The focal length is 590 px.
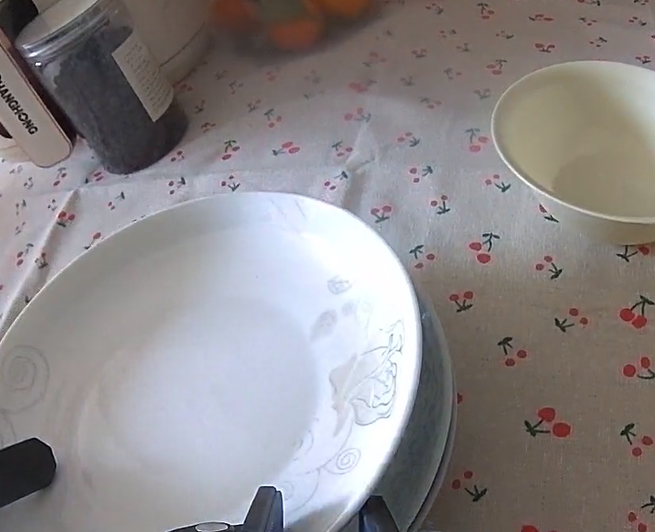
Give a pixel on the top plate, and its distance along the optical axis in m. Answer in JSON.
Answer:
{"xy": [190, 361], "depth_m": 0.191}

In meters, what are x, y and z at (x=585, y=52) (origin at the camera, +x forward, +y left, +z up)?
(0.344, -0.165, 0.145)

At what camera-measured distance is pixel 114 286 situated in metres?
0.205

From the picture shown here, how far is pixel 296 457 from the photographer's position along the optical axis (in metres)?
0.160

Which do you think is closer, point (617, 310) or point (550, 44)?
point (617, 310)

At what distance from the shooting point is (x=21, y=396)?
0.602 feet

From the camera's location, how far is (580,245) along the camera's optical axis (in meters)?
0.250

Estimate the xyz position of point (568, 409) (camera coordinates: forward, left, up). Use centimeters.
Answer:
(20.2, -9.0, -5.1)

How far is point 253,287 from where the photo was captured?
7.73 inches

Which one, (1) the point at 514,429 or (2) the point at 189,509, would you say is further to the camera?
(1) the point at 514,429

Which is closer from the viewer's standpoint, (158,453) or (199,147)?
(158,453)

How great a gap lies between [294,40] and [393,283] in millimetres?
298

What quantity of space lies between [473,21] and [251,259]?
291 millimetres

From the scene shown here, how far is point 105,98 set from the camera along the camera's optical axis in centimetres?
34.2

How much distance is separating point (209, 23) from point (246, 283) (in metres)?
0.307

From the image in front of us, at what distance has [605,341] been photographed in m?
0.216

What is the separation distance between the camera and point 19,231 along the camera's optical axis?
0.385 meters

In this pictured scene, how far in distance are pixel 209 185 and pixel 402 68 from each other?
5.67 inches
